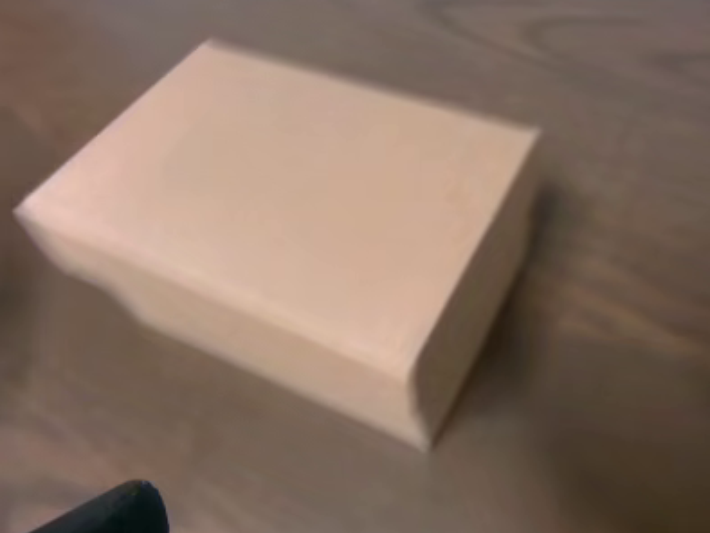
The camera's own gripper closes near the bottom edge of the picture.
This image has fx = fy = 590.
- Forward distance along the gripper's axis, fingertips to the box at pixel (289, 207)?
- 17.4 centimeters
